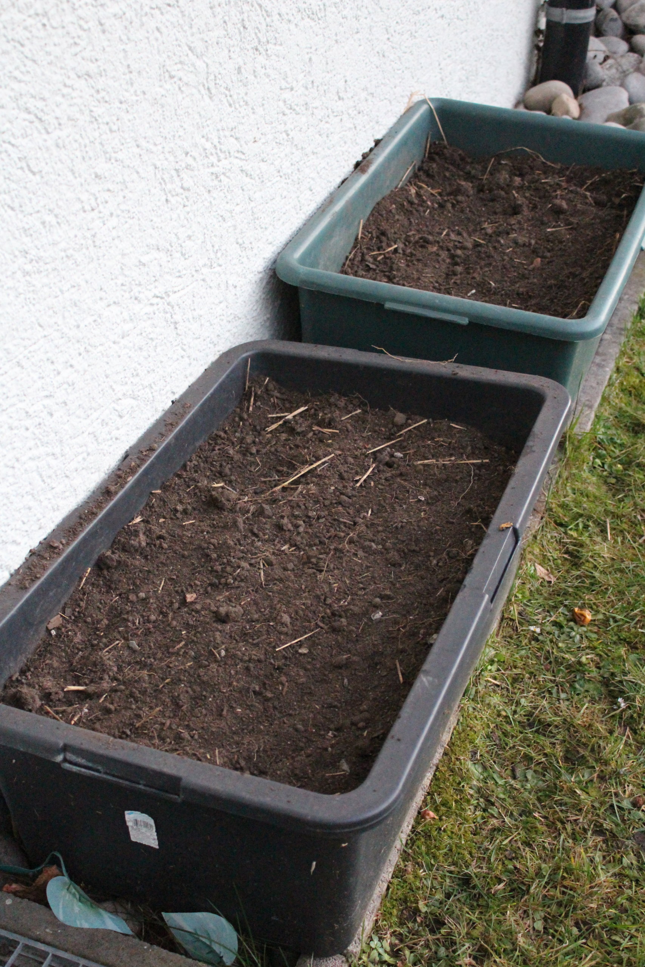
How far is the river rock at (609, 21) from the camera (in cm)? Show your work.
Edge pixels: (595, 26), (624, 26)
Actual size ~ 14.6 cm
Size in the image = 624 - 595 = 29 px
Focal length ~ 950 px
Distance = focal length * actual size / size in the image = 950 * 14.6 / 29 = 478.3 cm
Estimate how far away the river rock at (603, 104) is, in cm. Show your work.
Edge pixels: (578, 101), (628, 101)
Actual size ~ 22.2 cm
Size in the image = 628 - 578 = 50 px
Distance = focal length * actual size / size in the image = 950 * 22.2 / 50 = 421.8 cm
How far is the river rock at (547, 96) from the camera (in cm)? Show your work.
Edge pixels: (526, 109), (566, 83)
Actual size ~ 20.6 cm
Size in the image = sqrt((566 - 526)**2 + (109 - 83)**2) = 48 px
Distance = focal length * actual size / size in the image = 950 * 20.6 / 48 = 407.7 cm
